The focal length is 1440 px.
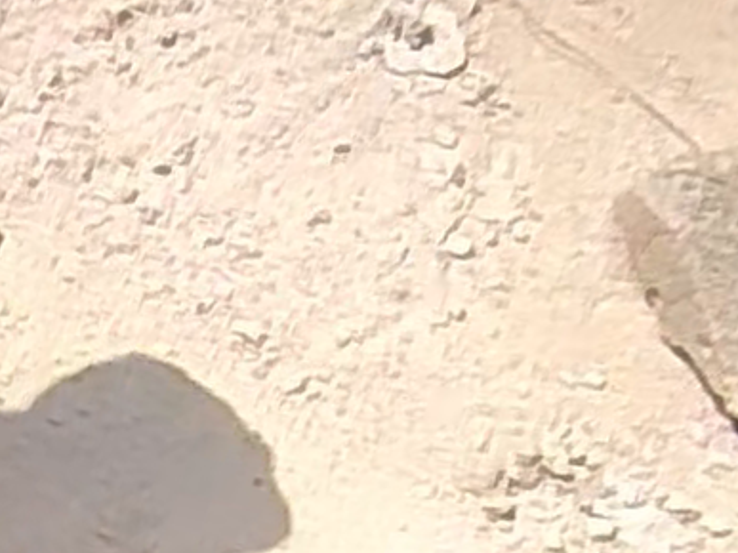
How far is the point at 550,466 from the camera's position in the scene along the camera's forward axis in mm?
524

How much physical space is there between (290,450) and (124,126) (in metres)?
0.163

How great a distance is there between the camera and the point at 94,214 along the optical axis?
0.560 metres

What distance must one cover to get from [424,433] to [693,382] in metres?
0.108

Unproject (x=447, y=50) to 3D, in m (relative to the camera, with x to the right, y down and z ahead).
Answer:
(0.033, -0.099, 0.643)

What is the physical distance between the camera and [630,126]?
0.634 meters

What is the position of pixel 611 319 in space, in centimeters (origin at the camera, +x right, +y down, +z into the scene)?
(9.2, 1.7, 56.9)

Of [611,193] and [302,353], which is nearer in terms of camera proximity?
[302,353]

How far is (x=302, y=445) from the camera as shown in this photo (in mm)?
517

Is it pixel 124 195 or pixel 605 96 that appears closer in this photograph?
pixel 124 195

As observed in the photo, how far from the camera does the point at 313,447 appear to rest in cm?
51.7

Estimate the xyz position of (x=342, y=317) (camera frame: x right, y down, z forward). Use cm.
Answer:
(-1.0, 1.6, 55.0)

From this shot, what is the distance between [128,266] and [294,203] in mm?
74

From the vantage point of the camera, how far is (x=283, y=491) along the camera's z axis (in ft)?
1.663

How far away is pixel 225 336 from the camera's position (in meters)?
0.537

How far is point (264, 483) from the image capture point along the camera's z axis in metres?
0.506

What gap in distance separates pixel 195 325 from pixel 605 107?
0.693 ft

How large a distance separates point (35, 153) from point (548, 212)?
0.684ft

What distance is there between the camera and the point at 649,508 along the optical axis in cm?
52.3

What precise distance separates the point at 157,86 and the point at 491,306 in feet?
0.557

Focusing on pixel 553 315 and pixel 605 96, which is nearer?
pixel 553 315
